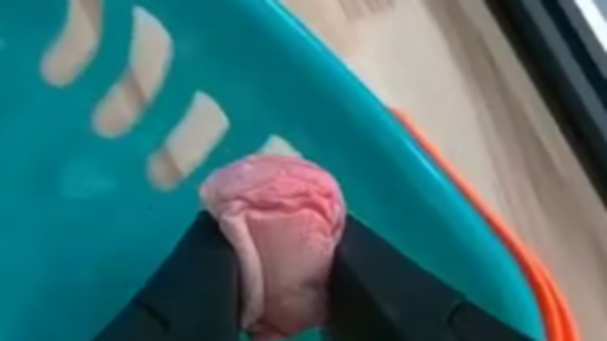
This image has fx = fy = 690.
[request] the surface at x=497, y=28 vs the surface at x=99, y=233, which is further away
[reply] The surface at x=497, y=28.
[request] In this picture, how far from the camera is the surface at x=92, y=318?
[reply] 8.9 inches.
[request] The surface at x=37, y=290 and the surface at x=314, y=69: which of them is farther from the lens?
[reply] The surface at x=37, y=290.
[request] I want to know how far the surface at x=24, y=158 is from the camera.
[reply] 9.0 inches.
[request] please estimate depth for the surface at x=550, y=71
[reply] 10.6 inches.
